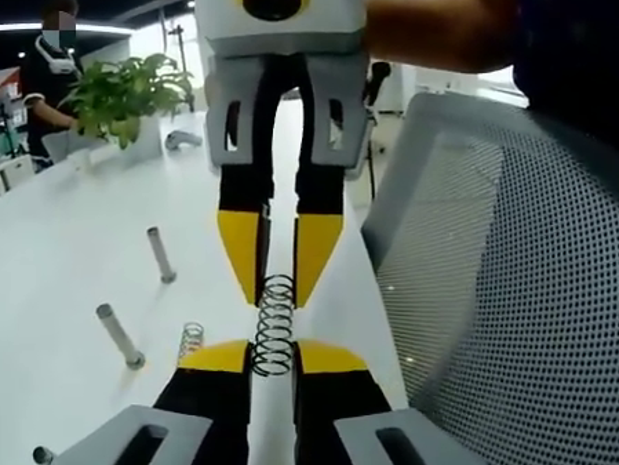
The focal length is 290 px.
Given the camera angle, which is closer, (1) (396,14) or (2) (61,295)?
(1) (396,14)

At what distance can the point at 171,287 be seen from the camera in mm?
258

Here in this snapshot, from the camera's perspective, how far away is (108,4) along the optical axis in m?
2.516

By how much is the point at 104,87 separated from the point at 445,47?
0.757 meters

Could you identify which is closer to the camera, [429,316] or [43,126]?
[429,316]

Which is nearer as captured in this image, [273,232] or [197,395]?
[197,395]

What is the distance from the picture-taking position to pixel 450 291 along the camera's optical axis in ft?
0.707

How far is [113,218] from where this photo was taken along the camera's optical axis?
0.399m

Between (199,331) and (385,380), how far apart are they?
143 millimetres

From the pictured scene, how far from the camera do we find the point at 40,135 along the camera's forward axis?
886 millimetres

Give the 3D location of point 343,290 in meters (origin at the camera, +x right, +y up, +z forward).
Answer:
(0.031, -0.051, 0.252)

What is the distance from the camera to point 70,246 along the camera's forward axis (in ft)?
1.065

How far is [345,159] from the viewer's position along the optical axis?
0.430 feet

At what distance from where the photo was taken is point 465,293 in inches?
7.96

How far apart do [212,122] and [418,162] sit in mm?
212

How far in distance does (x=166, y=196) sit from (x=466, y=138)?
46.3 centimetres

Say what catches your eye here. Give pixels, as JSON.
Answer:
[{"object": "mesh chair", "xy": [532, 278]}]

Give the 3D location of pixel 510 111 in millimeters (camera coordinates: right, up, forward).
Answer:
(158, 87, 170)
